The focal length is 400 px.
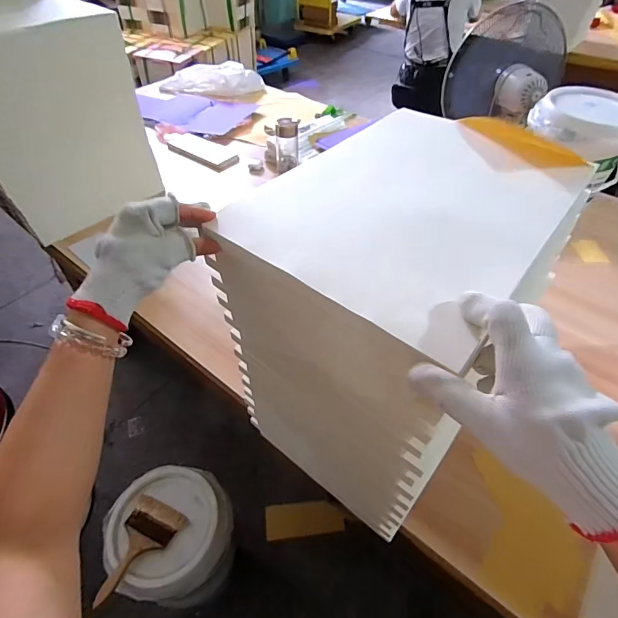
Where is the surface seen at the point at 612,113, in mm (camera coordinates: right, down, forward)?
(798, -514, 1040)

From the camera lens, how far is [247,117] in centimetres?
155.6

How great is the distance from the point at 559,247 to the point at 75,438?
0.601 meters

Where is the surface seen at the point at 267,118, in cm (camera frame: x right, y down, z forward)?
(-16.0, -74.4, 154.4)

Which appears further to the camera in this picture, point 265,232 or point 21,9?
point 21,9

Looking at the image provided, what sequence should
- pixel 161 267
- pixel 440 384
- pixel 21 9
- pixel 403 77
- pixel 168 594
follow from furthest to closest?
pixel 403 77 → pixel 21 9 → pixel 168 594 → pixel 161 267 → pixel 440 384

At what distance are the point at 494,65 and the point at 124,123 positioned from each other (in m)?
1.273

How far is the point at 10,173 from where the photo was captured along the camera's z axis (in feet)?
2.978

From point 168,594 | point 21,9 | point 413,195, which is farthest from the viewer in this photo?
point 21,9

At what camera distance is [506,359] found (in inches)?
9.88

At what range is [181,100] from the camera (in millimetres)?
1737

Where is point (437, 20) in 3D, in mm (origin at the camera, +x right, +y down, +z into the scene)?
(720, -1614, 2217)

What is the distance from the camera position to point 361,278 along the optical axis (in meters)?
0.329

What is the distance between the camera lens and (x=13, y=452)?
29.3cm

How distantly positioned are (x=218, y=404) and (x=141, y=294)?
1.252 m

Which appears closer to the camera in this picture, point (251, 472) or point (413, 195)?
point (413, 195)

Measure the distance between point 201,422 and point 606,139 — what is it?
1539 mm

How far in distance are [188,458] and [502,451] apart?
4.654ft

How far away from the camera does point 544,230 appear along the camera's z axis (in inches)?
14.09

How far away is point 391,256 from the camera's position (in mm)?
349

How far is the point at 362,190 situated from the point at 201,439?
1314 mm

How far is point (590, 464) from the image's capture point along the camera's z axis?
0.739 ft
